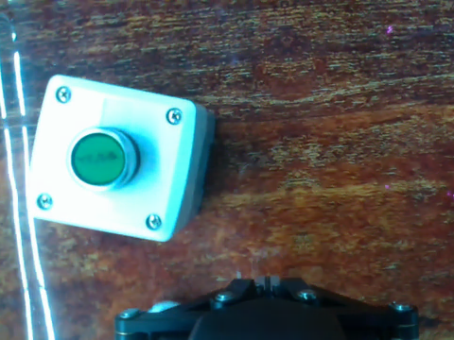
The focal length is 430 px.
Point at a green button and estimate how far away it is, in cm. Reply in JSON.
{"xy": [97, 152], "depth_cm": 19.0}
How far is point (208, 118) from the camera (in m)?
0.246
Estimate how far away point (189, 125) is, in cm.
20.3
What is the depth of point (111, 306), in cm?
28.0
